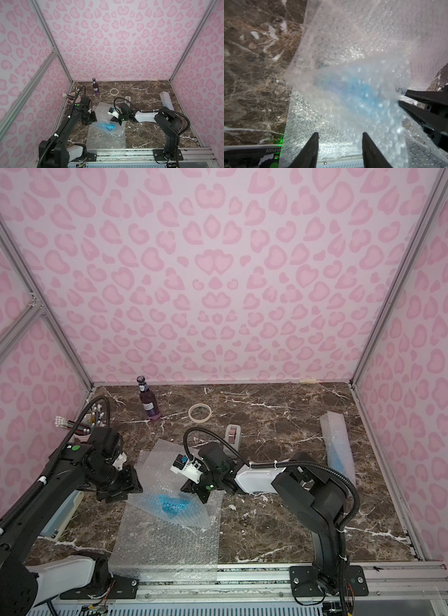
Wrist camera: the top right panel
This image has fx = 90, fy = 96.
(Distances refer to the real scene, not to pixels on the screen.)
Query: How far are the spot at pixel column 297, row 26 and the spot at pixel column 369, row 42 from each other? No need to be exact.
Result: 5 inches
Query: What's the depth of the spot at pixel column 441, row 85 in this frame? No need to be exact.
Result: 10 inches
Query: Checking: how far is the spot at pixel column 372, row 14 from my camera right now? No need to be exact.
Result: 6 inches
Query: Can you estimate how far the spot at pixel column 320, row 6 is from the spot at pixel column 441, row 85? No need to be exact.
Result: 15 inches
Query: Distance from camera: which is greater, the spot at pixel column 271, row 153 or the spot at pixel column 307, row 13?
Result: the spot at pixel column 271, row 153
